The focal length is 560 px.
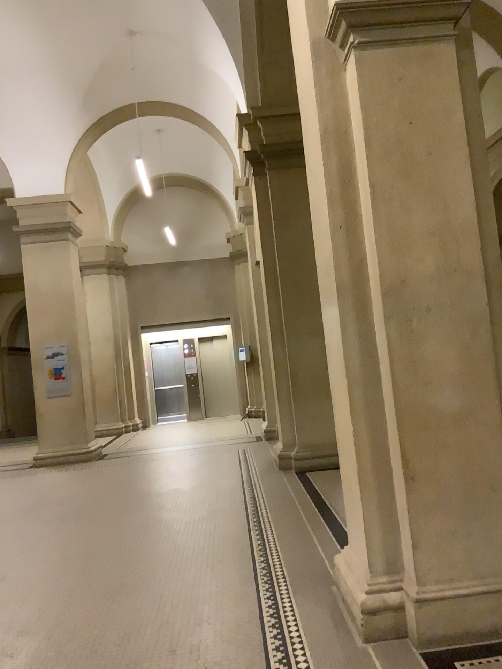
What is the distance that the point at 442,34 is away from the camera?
114 inches

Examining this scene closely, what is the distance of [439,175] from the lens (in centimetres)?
286

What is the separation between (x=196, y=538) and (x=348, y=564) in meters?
1.84

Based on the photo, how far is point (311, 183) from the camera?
317cm

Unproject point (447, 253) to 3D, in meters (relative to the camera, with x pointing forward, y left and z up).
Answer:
(2.84, -1.01, 0.38)

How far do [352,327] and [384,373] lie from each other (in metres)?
0.32

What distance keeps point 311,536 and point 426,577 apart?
5.98 ft

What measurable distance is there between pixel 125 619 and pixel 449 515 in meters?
1.99

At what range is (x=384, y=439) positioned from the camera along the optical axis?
9.53 feet

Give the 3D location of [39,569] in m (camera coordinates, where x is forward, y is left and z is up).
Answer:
(4.25, 1.61, -1.85)

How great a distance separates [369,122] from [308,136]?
45 centimetres

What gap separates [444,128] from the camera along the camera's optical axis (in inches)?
113

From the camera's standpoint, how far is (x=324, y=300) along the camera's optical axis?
313 centimetres

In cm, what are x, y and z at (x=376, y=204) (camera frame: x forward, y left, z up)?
(284, -65, 63)

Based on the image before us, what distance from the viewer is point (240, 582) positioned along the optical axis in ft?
12.1

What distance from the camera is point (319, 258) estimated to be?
3117 mm

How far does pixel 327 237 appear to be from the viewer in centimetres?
305

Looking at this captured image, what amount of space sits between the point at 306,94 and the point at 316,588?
9.91 ft
